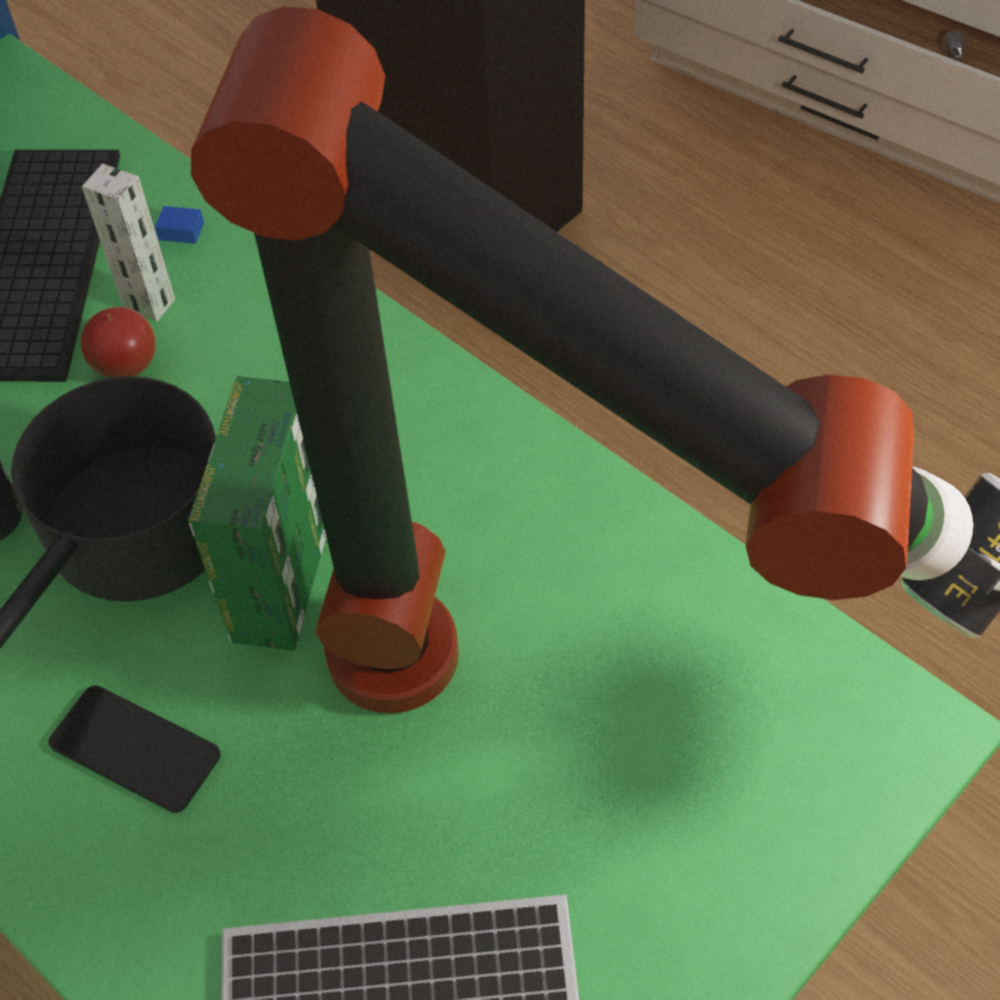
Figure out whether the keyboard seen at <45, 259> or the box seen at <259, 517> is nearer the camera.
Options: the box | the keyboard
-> the box
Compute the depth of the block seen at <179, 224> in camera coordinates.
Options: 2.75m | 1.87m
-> 1.87m
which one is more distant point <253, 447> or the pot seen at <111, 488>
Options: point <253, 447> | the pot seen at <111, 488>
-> the pot seen at <111, 488>
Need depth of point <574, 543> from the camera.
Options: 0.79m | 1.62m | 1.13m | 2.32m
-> 1.62m
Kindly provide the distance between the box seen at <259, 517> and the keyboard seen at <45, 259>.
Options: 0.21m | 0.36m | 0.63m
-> 0.63m
